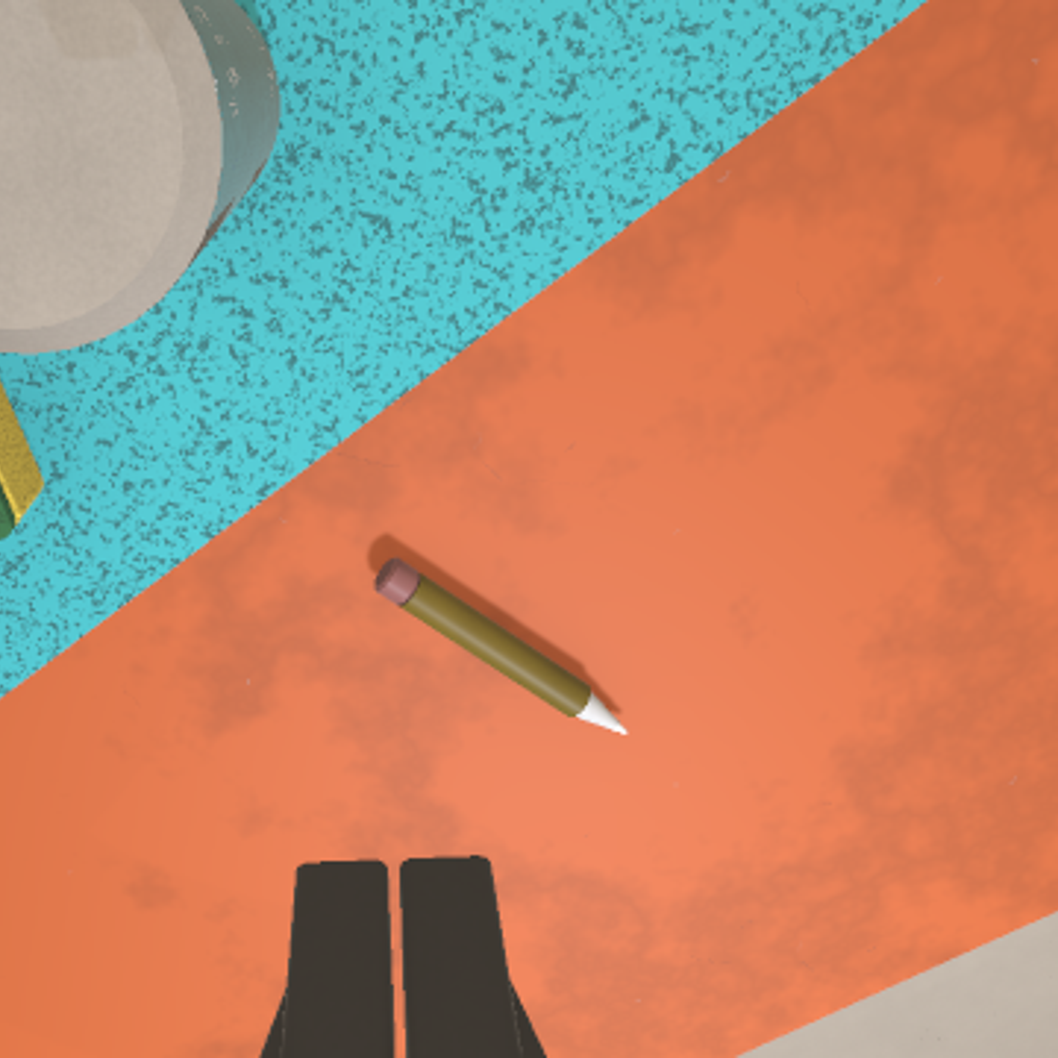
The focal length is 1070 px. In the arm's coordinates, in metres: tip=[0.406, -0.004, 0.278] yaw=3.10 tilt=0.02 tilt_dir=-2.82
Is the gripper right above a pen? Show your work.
Pen: pixel (492, 642)
Where the gripper would land: (361, 358)
Offset right in the picture ≈ 0.032 m
Offset up in the picture ≈ -0.079 m
Picture right, in the arm's axes = (cos(yaw), sin(yaw)) = (cos(3.10), sin(3.10)) = (-0.999, 0.042)
Picture up, in the arm's axes = (-sin(yaw), cos(yaw)) = (-0.042, -0.999)
Move = offset right * picture right + offset up * picture up = 0.032 * (-0.999, 0.042) + (-0.079) * (-0.042, -0.999) = (-0.029, 0.080) m
New position = tip + move = (0.406, -0.004) + (-0.029, 0.080) = (0.377, 0.076) m
Distance to move = sqrt((-0.029)^2 + 0.080^2) = 0.085 m
Lined up (within 0.02 m)? 0.085 >= 0.02, so no
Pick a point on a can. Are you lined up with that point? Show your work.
Can: pixel (16, 154)
Where the gripper would land: (361, 358)
Offset right in the picture ≈ -0.039 m
Offset up in the picture ≈ 0.060 m
Picture right, in the arm's axes = (cos(yaw), sin(yaw)) = (cos(3.10), sin(3.10)) = (-0.999, 0.042)
Picture up, in the arm's axes = (-sin(yaw), cos(yaw)) = (-0.042, -0.999)
Move = offset right * picture right + offset up * picture up = -0.039 * (-0.999, 0.042) + 0.060 * (-0.042, -0.999) = (0.036, -0.062) m
New position = tip + move = (0.406, -0.004) + (0.036, -0.062) = (0.442, -0.066) m
Distance to move = sqrt(0.036^2 + (-0.062)^2) = 0.072 m
Lined up (within 0.02 m)? 0.072 >= 0.02, so no
